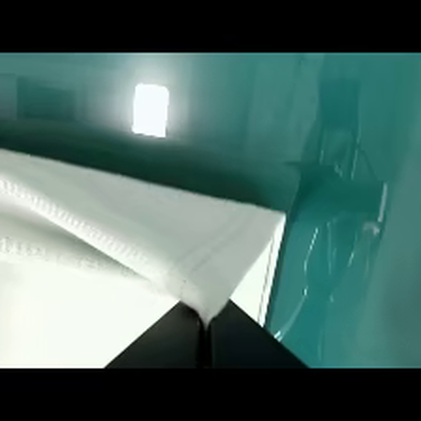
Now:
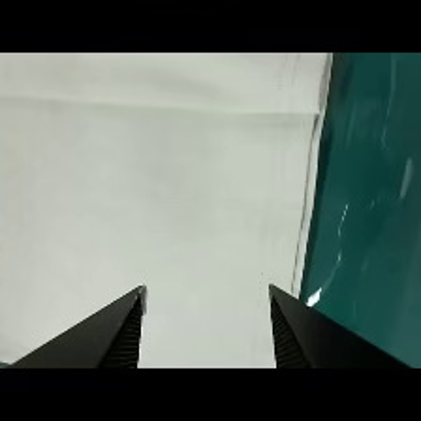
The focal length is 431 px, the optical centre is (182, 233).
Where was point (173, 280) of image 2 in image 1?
out of view
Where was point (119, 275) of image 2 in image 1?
out of view
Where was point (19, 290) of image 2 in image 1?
out of view
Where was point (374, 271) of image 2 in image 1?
out of view
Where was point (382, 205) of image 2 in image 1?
out of view
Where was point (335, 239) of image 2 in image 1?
out of view
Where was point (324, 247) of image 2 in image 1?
out of view
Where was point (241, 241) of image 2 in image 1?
out of view
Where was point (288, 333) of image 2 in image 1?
on the gripper
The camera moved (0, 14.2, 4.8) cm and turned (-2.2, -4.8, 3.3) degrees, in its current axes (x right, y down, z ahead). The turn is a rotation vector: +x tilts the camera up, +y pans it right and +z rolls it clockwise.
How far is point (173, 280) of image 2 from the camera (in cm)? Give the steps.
In image 1: out of view, so can't triangulate
Estimated depth: about 34.5 cm
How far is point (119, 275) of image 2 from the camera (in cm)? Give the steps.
In image 1: out of view, so can't triangulate
Estimated depth: about 36.0 cm
